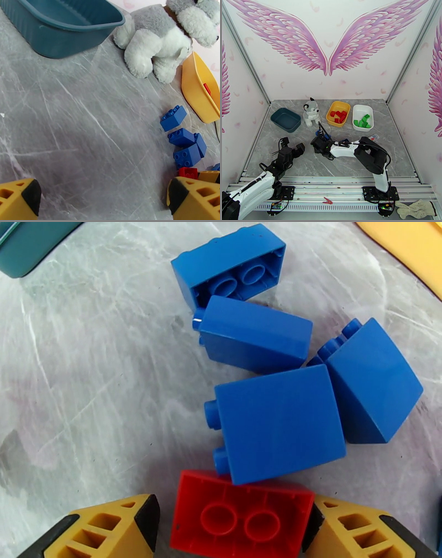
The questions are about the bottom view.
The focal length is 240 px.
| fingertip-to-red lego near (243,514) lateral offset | 3 millimeters right. |
